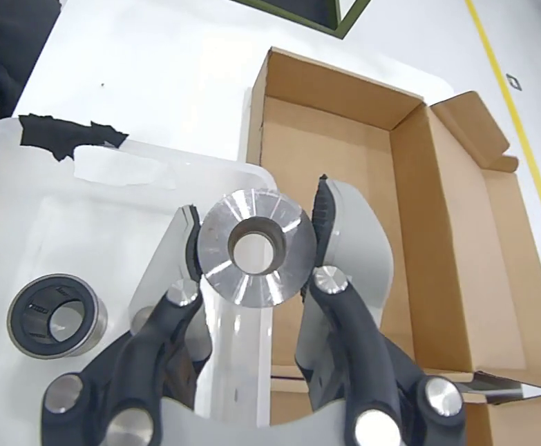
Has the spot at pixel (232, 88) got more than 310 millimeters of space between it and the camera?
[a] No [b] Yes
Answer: b
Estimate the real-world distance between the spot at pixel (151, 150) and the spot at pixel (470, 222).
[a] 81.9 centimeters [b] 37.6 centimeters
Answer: b
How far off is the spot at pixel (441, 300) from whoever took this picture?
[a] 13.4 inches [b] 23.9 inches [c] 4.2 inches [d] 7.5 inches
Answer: a
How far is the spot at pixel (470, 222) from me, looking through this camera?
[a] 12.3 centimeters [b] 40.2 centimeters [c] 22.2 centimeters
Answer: b
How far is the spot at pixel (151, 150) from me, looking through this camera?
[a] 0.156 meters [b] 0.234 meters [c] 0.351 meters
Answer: b
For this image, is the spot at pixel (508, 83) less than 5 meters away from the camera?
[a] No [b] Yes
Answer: b
